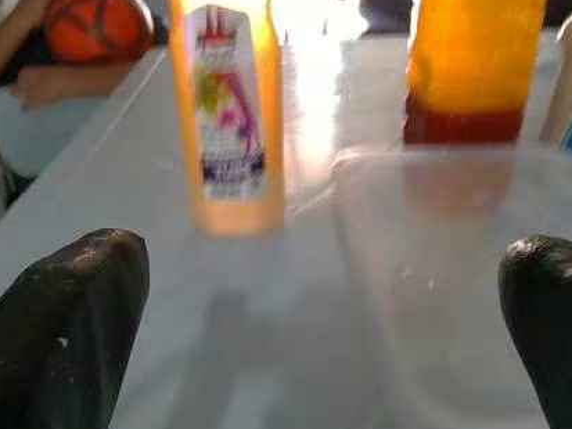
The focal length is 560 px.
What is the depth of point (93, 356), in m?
0.075
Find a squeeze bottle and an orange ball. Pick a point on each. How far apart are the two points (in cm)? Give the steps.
Squeeze bottle: at (222, 64), depth ≈ 25.8 cm
Orange ball: at (89, 21), depth ≈ 93.4 cm
Offset across the image ≈ 40.7 cm
Depth offset = 93.4 − 25.8 = 67.6 cm
Distance = √(offset across the image² + depth offset²) = √(40.7² + 67.6²) = 78.9 cm
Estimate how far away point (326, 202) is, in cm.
34.1
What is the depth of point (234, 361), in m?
0.218
